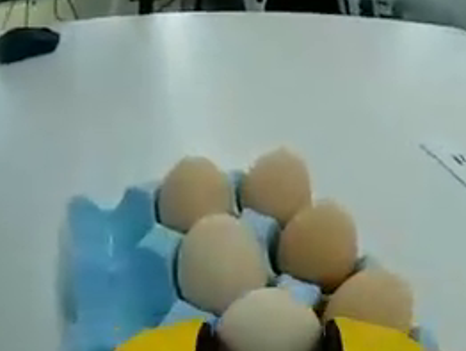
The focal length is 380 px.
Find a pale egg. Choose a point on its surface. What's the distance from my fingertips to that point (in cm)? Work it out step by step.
Where the fingertips would meet: pixel (299, 300), depth ≈ 12.8 cm
Pale egg: pixel (194, 187), depth ≈ 18.9 cm
Forward = object depth - fingertip depth = 18.9 - 12.8 = 6.1 cm
Right of the fingertips ≈ -4.9 cm
Down from the fingertips ≈ -3.5 cm
Distance = √(forward² + right² + down²) = √(6.1² + (-4.9)² + (-3.5)²) = 8.6 cm
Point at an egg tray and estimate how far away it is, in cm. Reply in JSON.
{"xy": [111, 266], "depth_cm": 16.3}
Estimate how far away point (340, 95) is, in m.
0.417
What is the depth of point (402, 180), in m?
0.299
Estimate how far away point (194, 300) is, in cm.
14.4
